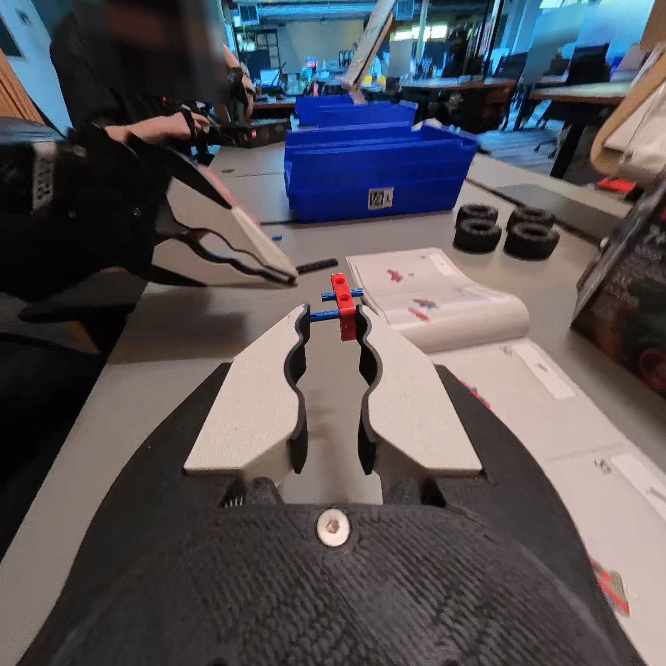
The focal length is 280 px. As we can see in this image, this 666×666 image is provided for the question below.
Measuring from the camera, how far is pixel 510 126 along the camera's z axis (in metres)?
4.858

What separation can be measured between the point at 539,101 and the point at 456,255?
247.29 inches

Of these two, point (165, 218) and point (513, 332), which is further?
point (513, 332)

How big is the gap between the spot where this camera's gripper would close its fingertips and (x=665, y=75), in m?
0.453

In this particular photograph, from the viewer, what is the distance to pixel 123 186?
0.182 meters

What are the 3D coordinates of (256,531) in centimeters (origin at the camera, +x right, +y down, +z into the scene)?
(-1.3, 3.5, 4.9)

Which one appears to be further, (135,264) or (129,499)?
(135,264)

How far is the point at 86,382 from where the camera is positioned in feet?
0.792

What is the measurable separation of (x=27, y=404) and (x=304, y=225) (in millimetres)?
384

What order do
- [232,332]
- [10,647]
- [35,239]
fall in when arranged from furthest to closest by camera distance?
[232,332], [35,239], [10,647]

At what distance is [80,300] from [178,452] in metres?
0.446

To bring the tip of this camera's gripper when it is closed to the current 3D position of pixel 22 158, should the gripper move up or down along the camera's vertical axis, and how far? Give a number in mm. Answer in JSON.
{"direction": "up", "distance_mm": 70}

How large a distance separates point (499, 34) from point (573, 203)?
20.373 feet

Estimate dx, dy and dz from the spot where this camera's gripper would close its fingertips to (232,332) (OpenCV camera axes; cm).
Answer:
(-9.8, 1.4, 12.0)

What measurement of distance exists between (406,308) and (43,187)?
0.259 metres

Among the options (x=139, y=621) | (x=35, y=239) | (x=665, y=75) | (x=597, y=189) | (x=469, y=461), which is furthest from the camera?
(x=597, y=189)

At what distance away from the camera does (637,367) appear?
214 millimetres

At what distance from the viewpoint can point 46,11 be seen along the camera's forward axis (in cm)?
322.4

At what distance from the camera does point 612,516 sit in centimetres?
15.0

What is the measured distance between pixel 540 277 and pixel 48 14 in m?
5.837

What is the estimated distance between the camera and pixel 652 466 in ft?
0.551

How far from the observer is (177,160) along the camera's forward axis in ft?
0.588

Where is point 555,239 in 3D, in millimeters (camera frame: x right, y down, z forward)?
(269, -113, 338)

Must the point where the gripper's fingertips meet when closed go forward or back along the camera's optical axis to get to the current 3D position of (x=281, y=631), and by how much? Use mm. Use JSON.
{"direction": "back", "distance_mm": 114}

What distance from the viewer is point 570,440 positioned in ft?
0.594

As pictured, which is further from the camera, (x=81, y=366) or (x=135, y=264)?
(x=81, y=366)

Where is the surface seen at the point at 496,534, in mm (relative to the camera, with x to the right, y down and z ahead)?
(31, 38, 52)
